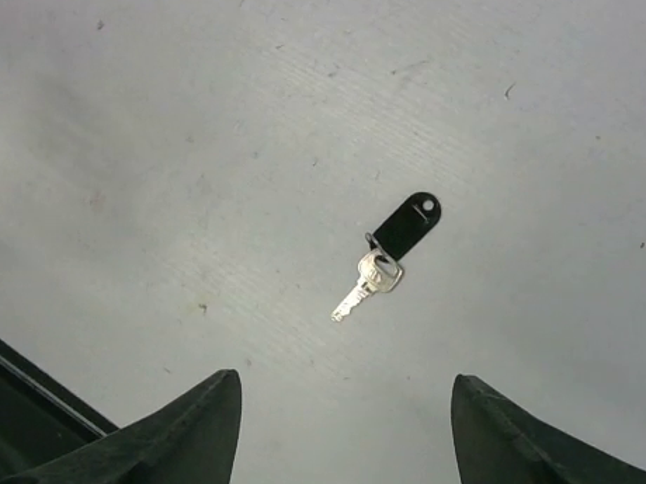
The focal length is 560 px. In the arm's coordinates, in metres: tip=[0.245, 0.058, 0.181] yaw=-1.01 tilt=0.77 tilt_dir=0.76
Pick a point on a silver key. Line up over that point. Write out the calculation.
Silver key: at (379, 272)
Going straight down, the gripper lands at: (409, 309)
Offset right in the image ≈ -0.017 m
Offset up in the image ≈ 0.021 m
Image right, in the arm's axes = (cos(yaw), sin(yaw)) = (cos(-1.01), sin(-1.01)) = (0.532, -0.847)
Image up, in the arm's axes = (-sin(yaw), cos(yaw)) = (0.847, 0.532)
Move = offset right × image right + offset up × image up = -0.017 × (0.532, -0.847) + 0.021 × (0.847, 0.532) = (0.009, 0.026) m
New position = tip + move = (0.245, 0.058) + (0.009, 0.026) = (0.254, 0.084) m
Distance to move = √(0.009² + 0.026²) = 0.028 m
Lined up before moving (within 0.02 m)? 0.028 ≥ 0.02, so no
